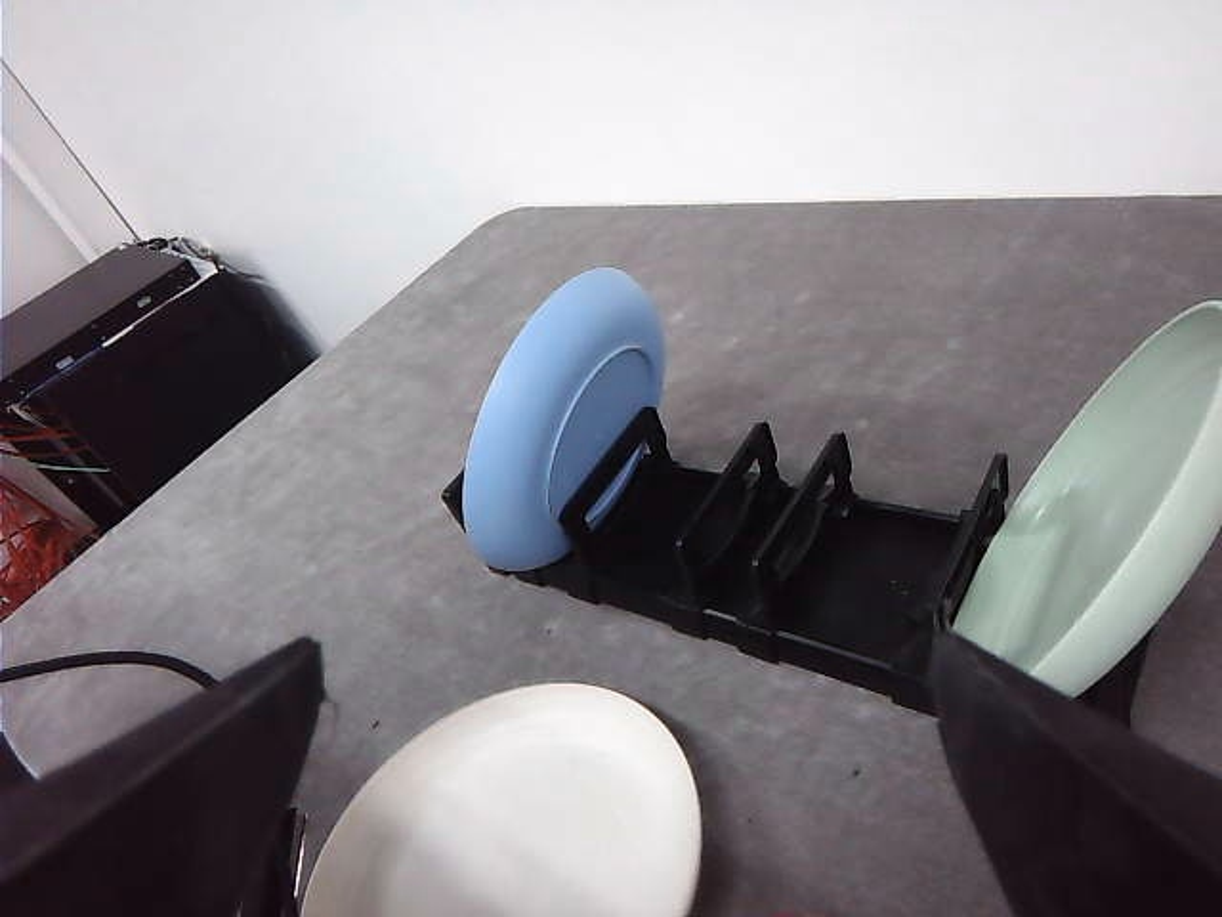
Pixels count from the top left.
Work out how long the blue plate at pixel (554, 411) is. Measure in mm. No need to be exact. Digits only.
185
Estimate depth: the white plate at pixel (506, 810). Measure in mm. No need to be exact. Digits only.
467
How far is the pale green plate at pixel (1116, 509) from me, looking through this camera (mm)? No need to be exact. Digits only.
410
